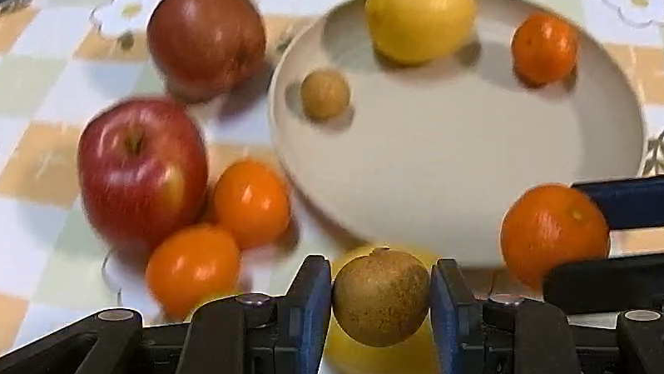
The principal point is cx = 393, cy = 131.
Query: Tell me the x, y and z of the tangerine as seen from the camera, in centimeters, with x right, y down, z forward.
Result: (9.2, -4.1, 33.3)
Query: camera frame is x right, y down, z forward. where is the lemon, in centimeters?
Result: (2.3, -6.0, 32.8)
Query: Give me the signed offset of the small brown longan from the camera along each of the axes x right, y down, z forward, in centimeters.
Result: (0.1, 4.5, 15.8)
